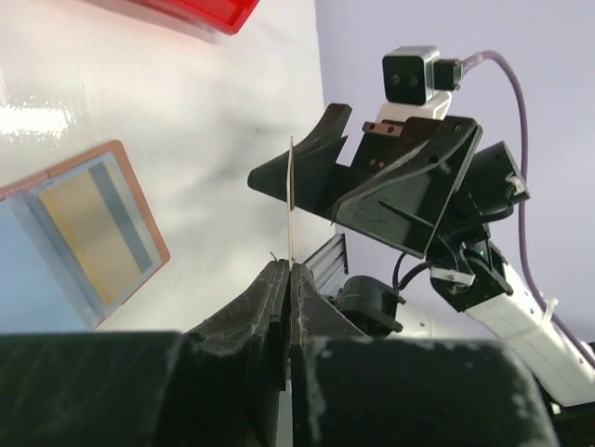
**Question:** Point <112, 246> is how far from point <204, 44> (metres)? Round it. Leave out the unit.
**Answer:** 0.23

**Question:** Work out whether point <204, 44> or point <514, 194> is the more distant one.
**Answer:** point <204, 44>

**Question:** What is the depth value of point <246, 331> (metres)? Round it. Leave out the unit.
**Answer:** 0.08

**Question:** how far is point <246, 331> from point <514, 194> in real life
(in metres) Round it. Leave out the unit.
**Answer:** 0.30

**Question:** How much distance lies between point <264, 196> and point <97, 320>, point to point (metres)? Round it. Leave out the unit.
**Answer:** 0.27

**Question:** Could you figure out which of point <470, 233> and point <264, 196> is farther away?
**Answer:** point <264, 196>

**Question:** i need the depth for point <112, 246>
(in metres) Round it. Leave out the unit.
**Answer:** 0.25

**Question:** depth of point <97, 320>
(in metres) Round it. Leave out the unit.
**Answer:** 0.24

